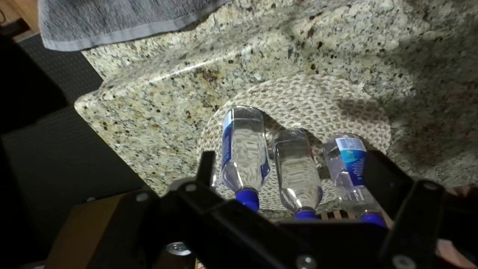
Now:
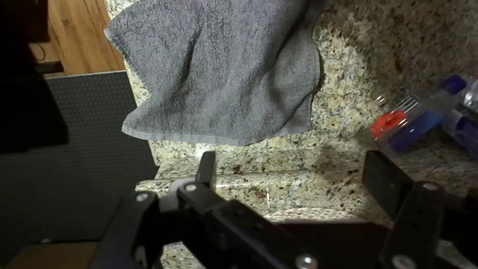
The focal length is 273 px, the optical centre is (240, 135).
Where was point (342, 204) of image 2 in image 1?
[313, 66]
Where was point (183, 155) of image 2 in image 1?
[128, 62]
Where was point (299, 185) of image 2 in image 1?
[251, 52]
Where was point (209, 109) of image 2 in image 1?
out of view
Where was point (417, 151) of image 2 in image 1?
out of view
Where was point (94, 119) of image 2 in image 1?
[81, 74]
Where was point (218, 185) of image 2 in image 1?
[157, 78]
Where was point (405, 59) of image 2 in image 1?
out of view
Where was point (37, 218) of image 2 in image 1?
[72, 181]
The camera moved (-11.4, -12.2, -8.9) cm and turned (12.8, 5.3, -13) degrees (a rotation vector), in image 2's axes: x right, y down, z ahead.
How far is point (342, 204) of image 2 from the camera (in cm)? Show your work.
In image 1: (313, 66)
Lens distortion: small
Without the rotation = (313, 66) rotated by (-12.8, -5.3, 13) degrees = (291, 143)
Shift in y = 143 − 204 = -61 px
Pixels from centre = 143 − 135 = 8 px
Depth = (focal length × move down − pixels from centre × move ahead) ÷ shift = (273 × (-12.2) − 8 × (-8.9)) ÷ (-61) = (-3330.6 − (-71.2)) ÷ (-61) = -3259.4 ÷ (-61) = 53.4 cm
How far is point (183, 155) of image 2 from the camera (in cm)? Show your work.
In image 1: (128, 62)
Lens distortion: small
Without the rotation = (128, 62) rotated by (-12.8, -5.3, 13) degrees = (116, 97)
Shift in x = 116 − 183 = -67 px
Pixels from centre = 116 − 240 = -124 px
Depth = (focal length × move right − pixels from centre × move ahead) ÷ shift = (273 × (-11.4) − (-124) × (-8.9)) ÷ (-67) = (-3112.2 − 1103.6) ÷ (-67) = -4215.8 ÷ (-67) = 62.9 cm
